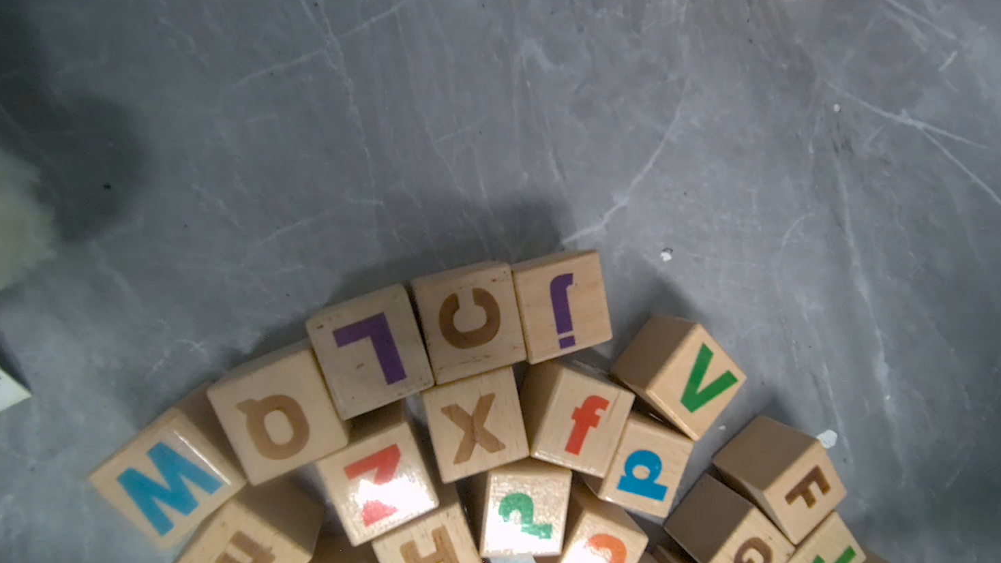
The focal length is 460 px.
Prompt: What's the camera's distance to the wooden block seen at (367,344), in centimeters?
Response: 13.2 centimeters.

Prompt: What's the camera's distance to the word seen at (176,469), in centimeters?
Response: 12.6 centimeters.

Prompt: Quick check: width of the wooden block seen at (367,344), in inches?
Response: 1.1 inches.

